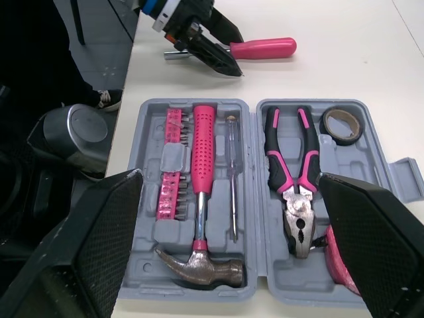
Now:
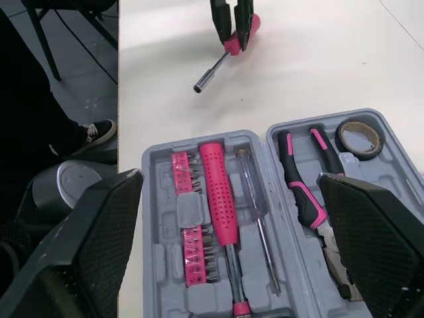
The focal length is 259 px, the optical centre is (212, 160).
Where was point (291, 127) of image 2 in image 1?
[281, 104]
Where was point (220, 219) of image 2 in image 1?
[198, 170]
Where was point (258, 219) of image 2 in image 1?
[232, 176]
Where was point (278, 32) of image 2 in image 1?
[292, 21]
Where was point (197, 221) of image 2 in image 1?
[177, 168]
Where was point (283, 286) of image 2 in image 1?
[241, 235]
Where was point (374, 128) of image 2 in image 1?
[357, 118]
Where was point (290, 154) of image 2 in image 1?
[274, 127]
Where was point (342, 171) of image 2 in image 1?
[317, 149]
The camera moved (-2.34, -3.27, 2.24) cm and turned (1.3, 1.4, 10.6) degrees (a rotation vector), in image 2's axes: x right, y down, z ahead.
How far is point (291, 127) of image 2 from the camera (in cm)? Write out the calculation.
In image 1: (281, 104)
Lens distortion: small
Without the rotation = (281, 104) rotated by (-1.3, -1.4, -10.6) degrees = (263, 99)
Disparity in x = 263 − 291 = -28 px
Pixels from centre = 263 − 212 = 51 px
Depth = (focal length × move right − pixels from centre × move ahead) / disparity = (259 × (-2.34) − 51 × 2.24) / (-28) = (-606.06 − 114.24) / (-28) = -720.3 / (-28) = 25.7 cm
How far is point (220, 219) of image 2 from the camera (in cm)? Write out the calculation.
In image 1: (198, 170)
Lens distortion: small
Without the rotation = (198, 170) rotated by (-1.3, -1.4, -10.6) degrees = (194, 179)
Disparity in y = 179 − 219 = -40 px
Pixels from centre = 179 − 160 = 19 px
Depth = (focal length × move down − pixels from centre × move ahead) / disparity = (259 × (-3.27) − 19 × 2.24) / (-40) = (-846.93 − 42.56) / (-40) = -889.49 / (-40) = 22.2 cm
